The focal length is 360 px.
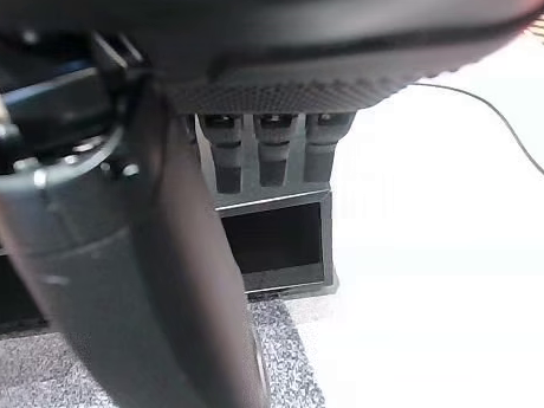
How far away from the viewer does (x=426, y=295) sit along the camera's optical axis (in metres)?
0.528

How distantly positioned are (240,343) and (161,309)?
3.1 cm

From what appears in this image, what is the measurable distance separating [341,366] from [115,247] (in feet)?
1.579

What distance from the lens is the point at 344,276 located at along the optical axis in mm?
566

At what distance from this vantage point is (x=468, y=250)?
0.572 m

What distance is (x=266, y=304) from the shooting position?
1.788 feet

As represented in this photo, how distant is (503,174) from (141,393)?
75.1 cm

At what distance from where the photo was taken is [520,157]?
0.699 m

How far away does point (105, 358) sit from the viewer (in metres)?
0.067

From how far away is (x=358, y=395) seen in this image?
447 millimetres

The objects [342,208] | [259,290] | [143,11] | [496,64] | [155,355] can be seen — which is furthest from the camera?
[496,64]

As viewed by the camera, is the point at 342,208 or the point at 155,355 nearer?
the point at 155,355

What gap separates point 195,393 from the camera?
0.077 m

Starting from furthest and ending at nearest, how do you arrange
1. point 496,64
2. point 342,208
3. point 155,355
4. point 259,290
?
point 496,64 → point 342,208 → point 259,290 → point 155,355

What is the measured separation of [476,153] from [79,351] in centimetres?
79.8

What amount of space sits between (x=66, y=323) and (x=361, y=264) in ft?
1.816

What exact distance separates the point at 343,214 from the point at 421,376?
290mm

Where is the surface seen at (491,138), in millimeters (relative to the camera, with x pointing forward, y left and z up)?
(751, -432, 128)

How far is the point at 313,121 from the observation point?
0.122m

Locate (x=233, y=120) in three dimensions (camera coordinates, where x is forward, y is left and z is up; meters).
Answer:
(0.124, 0.014, 0.029)

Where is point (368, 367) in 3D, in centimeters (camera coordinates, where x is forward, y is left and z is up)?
(46.9, -12.3, -21.1)

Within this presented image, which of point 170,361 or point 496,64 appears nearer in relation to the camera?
point 170,361

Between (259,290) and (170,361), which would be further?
(259,290)
